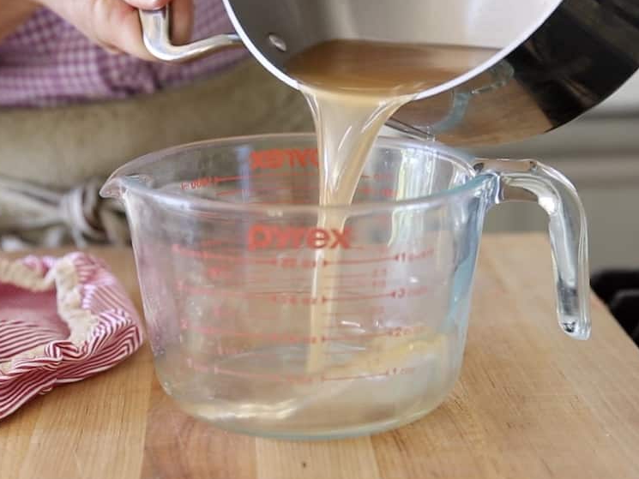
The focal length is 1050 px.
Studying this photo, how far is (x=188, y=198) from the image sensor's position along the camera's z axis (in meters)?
0.59

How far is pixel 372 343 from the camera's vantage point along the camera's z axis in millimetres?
631

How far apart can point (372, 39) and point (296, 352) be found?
24 centimetres

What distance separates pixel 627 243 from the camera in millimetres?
1749

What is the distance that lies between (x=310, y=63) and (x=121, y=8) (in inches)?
5.2

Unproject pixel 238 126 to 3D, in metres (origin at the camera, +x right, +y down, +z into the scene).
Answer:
(-0.08, -0.12, 1.09)

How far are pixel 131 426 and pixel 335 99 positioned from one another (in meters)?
0.24

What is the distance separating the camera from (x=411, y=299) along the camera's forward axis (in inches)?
25.1

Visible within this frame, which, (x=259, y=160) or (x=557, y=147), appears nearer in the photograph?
(x=259, y=160)

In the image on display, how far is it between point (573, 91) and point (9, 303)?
442mm

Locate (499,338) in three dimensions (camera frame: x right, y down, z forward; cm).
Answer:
(13, 7, 78)

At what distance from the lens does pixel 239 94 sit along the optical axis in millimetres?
1078

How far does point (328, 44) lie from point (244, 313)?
22 cm

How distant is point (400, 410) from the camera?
632 millimetres

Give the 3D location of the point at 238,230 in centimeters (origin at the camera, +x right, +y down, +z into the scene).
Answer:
(-5, 0, 60)

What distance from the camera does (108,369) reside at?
713mm

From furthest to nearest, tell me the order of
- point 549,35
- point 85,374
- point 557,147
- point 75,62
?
point 557,147 → point 75,62 → point 85,374 → point 549,35

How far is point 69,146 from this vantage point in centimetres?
105

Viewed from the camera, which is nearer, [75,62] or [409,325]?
[409,325]

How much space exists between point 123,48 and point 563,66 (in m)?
0.29

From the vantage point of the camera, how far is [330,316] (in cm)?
63

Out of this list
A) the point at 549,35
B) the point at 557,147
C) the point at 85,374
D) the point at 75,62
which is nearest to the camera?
the point at 549,35
